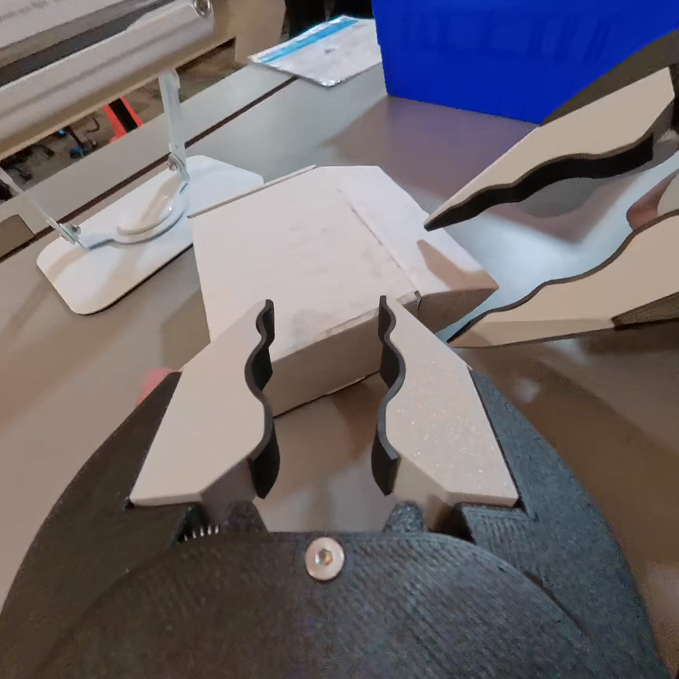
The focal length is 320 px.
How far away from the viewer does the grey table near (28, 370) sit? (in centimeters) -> around 25.0 cm
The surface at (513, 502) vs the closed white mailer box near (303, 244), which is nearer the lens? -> the surface at (513, 502)
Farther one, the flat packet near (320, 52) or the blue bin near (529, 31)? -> the flat packet
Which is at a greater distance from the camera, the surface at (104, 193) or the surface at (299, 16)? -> the surface at (299, 16)
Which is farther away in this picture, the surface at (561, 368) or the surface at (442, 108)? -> the surface at (442, 108)
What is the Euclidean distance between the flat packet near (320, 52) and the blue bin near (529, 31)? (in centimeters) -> around 42.2 cm
